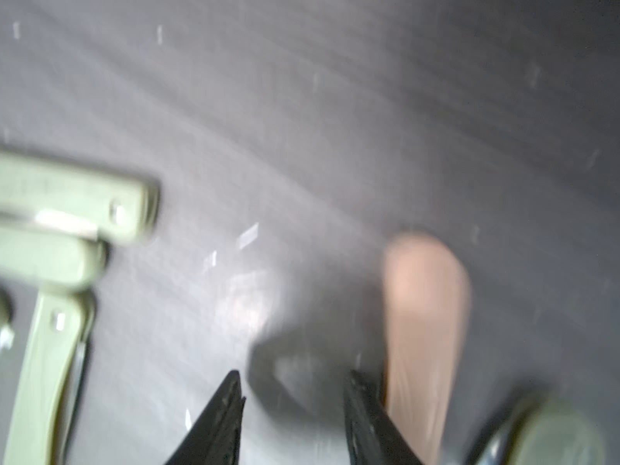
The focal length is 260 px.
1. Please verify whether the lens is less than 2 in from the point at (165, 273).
No
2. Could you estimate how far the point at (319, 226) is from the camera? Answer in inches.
The z-distance from the camera to the point at (319, 226) is 3.7 in.
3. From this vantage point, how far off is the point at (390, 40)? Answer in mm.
The point at (390, 40) appears at a camera distance of 89 mm.
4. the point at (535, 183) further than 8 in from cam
No
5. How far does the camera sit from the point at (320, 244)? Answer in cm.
The camera is separated from the point at (320, 244) by 9.5 cm.
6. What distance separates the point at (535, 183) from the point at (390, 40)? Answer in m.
Measured point to point, the point at (535, 183) and the point at (390, 40) are 0.064 m apart.
